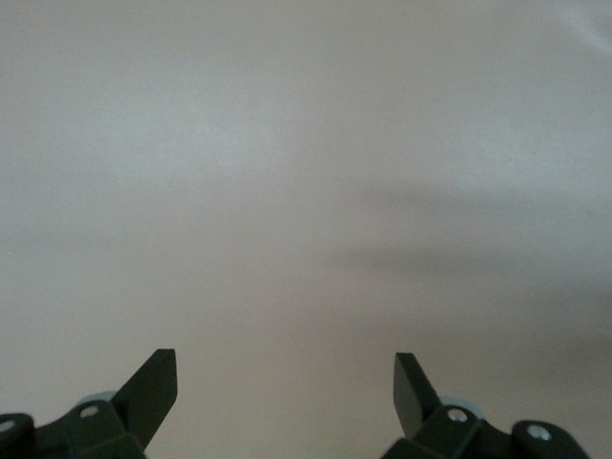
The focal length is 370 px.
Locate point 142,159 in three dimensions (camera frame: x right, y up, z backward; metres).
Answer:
(-0.263, 0.117, -0.580)

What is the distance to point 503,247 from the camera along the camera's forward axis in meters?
0.59

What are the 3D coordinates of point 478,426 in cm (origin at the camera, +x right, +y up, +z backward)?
(4.6, -5.3, -10.1)

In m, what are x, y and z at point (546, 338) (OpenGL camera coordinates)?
(0.400, -0.176, -0.619)

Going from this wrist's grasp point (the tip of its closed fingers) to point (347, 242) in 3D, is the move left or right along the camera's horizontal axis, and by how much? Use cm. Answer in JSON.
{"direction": "right", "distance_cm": 7.2}

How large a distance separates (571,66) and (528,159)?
0.14 m

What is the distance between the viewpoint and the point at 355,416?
0.65 meters

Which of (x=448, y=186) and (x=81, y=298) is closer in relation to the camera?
(x=448, y=186)

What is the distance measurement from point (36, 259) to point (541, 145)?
83.2 cm

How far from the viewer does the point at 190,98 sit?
56.3cm

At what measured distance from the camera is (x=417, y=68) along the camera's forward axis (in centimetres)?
55.0

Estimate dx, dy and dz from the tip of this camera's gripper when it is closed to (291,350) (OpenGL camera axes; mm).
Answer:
(-20, -137, -466)

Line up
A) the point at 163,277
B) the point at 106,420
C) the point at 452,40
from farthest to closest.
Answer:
the point at 163,277, the point at 452,40, the point at 106,420

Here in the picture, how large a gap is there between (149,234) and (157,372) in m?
0.51

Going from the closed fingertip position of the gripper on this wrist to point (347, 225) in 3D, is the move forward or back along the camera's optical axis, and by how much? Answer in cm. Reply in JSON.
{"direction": "forward", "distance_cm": 42.8}

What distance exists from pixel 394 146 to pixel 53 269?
0.59 m

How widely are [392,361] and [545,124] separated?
0.45m

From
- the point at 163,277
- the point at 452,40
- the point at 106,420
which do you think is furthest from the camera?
the point at 163,277

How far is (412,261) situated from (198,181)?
1.200ft

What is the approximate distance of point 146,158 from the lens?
0.58 meters

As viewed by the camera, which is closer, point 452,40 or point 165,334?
point 452,40

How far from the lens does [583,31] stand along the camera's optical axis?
1.765ft

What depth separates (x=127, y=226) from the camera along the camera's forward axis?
59.9cm

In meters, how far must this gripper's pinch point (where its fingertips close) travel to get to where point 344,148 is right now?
0.46

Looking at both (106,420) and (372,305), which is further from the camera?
(372,305)

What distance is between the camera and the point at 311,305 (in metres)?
0.62

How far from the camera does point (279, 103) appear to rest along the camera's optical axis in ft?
1.84
